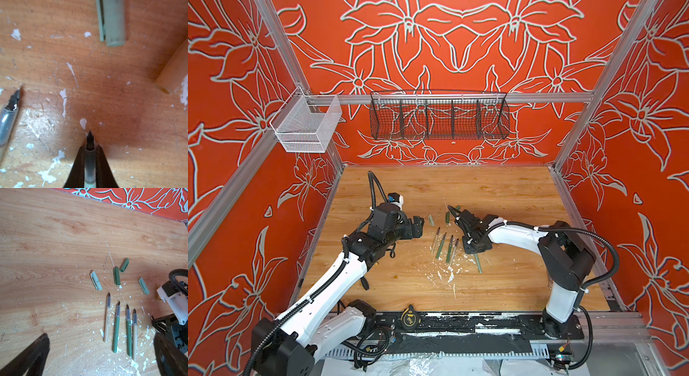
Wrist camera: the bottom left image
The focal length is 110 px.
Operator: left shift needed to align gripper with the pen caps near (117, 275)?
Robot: no
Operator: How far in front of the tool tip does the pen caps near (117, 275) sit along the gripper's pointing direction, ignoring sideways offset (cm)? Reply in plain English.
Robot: For the fingertips to be even with the pen caps near (117, 275), the arm must advance 24.7 centimeters.
